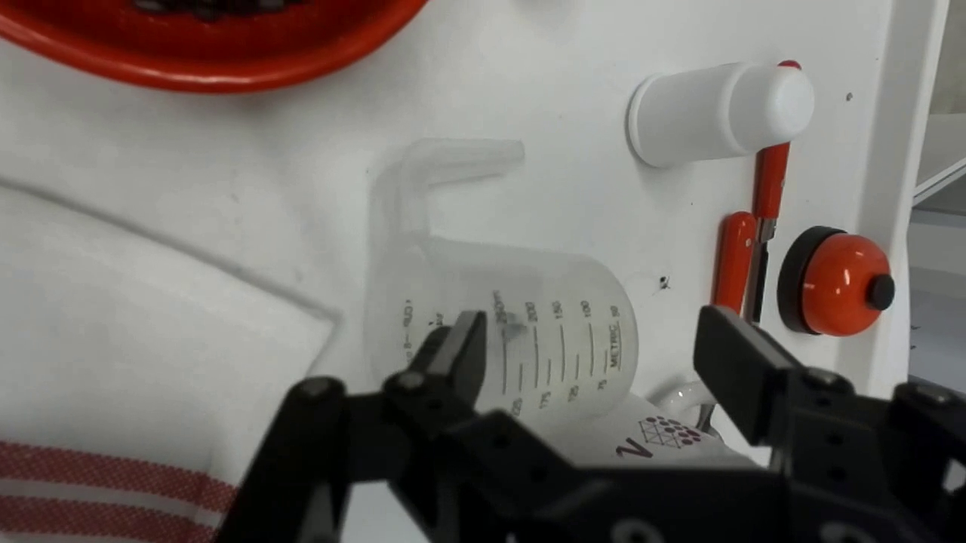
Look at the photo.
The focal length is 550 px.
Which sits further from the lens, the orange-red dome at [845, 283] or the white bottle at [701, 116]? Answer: The orange-red dome lies farther out.
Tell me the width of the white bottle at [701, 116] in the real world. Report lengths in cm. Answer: My estimate is 4.1 cm.
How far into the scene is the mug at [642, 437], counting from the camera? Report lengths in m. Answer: 0.250 m from the camera.
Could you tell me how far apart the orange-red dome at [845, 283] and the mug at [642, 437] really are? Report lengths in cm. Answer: That's roughly 17.4 cm.
